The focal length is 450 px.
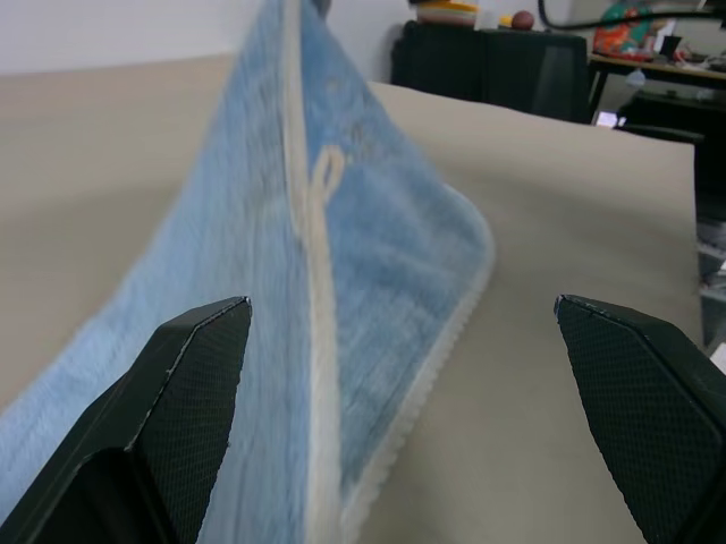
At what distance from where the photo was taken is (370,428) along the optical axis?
0.508 feet

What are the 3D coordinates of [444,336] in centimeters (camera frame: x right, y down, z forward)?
(3.7, 2.8, 20.1)

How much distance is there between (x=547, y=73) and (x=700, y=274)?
37.09 inches

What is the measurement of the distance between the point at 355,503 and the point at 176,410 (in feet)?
0.286

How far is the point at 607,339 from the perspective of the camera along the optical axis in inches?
3.21

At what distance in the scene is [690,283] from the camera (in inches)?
10.55

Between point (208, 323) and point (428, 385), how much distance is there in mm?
116

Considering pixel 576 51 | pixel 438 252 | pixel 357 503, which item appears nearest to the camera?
pixel 357 503

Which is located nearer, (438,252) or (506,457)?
(506,457)

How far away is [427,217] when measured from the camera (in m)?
0.285

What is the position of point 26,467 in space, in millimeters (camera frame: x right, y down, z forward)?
(-97, 56, 129)

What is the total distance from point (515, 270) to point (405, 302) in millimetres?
81

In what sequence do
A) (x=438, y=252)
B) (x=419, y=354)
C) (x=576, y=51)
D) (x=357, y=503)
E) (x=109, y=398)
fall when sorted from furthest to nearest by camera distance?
(x=576, y=51)
(x=438, y=252)
(x=419, y=354)
(x=357, y=503)
(x=109, y=398)

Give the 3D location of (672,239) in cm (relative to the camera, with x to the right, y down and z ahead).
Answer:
(22.4, -2.5, 31.9)

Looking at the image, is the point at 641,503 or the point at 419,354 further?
the point at 419,354

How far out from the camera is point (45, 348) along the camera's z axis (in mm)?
179

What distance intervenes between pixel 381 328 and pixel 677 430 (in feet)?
0.455

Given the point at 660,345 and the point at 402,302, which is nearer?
the point at 660,345

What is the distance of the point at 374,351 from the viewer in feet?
0.608

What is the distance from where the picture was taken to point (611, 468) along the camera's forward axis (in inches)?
3.15

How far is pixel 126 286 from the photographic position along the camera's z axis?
0.695 feet

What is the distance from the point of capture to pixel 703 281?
0.273 m
